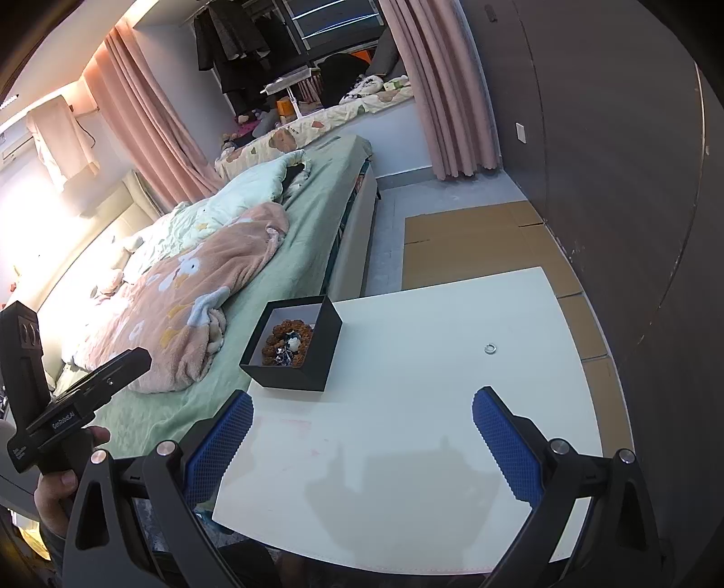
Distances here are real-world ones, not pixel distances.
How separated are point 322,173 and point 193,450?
1154mm

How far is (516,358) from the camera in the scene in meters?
0.28

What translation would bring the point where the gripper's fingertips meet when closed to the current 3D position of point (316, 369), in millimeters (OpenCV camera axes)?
(-58, 39, 215)

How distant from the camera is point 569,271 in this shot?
2.741ft

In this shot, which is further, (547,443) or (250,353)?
(250,353)

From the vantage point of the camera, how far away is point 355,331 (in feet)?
1.33

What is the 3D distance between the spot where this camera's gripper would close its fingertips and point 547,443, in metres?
0.09

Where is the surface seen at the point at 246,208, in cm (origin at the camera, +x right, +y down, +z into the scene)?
(-40.3, -35.4, 87.0)

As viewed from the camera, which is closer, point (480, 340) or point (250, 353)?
point (480, 340)

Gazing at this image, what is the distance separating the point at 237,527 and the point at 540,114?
4.619 feet

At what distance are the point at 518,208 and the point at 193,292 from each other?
1.42 m

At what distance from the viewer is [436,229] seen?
4.245ft

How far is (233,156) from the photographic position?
1715 millimetres

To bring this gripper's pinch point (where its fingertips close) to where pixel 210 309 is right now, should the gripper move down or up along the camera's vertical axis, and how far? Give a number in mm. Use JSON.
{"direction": "up", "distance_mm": 37}

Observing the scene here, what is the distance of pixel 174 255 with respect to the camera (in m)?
0.96

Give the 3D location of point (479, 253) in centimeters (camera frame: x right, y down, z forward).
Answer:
(49.2, -23.7, 107.8)

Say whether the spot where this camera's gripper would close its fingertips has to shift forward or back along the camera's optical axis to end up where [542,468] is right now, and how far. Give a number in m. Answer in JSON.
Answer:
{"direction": "back", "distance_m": 0.072}

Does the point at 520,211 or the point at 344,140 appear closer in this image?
the point at 520,211

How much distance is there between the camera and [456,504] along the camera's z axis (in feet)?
0.68

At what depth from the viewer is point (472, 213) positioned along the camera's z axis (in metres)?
1.29

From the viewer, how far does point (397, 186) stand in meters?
1.78

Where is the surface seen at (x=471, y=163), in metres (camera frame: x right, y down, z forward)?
(0.662, -0.888, 1.426)

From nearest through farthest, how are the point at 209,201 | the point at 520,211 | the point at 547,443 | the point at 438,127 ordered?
the point at 547,443 < the point at 209,201 < the point at 520,211 < the point at 438,127

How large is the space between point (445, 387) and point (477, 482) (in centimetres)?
11.6

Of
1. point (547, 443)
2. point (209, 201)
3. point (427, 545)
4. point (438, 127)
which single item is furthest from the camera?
point (438, 127)

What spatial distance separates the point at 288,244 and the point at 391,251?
27.55 inches

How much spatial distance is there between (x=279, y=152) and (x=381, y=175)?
0.73 meters
